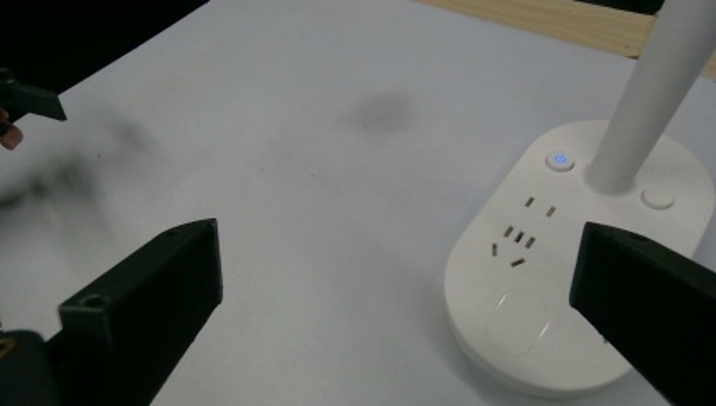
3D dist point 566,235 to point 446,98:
17 cm
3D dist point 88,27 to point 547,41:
66 cm
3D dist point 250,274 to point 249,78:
25 cm
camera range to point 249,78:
41 cm
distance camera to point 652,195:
20 cm
